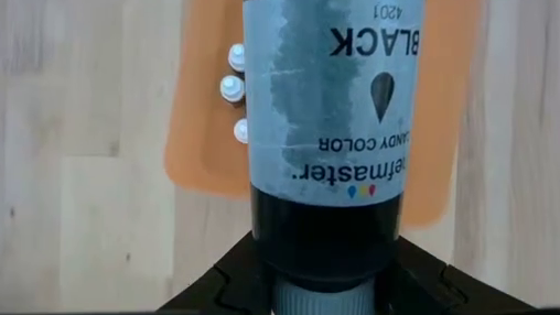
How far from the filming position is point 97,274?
11.41 inches

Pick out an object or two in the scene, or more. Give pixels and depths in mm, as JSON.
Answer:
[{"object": "grey cap", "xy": [322, 299], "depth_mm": 81}, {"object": "black food coloring bottle", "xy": [333, 89], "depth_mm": 66}]

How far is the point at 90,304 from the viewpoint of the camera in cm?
28.9

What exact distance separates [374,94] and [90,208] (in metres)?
0.288

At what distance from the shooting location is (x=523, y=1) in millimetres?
301

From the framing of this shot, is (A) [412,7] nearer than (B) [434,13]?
Yes

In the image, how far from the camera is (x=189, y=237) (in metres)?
0.292

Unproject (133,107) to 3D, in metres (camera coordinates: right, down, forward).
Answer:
(-0.120, -0.041, 0.293)

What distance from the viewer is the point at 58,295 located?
289 millimetres

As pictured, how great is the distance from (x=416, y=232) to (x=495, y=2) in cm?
20.4

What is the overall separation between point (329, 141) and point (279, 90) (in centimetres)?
1.4

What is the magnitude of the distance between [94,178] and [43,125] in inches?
2.38

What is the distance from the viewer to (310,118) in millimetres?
69

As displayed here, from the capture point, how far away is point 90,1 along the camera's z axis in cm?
29.4

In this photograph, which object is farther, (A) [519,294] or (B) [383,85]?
(A) [519,294]

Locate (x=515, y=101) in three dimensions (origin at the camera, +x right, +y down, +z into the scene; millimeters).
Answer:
(198, -47, 300)

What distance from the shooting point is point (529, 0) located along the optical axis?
0.989ft
